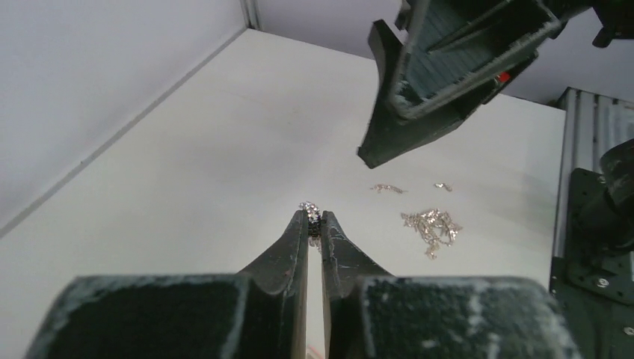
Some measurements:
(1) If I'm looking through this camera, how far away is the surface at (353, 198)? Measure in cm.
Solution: 48.2 cm or so.
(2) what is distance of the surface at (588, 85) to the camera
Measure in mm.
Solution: Roughly 595 mm.
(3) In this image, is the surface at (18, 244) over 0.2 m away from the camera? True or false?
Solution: true
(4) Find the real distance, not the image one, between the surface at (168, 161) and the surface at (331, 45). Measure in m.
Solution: Estimated: 0.469 m.
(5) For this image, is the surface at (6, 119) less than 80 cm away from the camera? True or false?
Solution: true
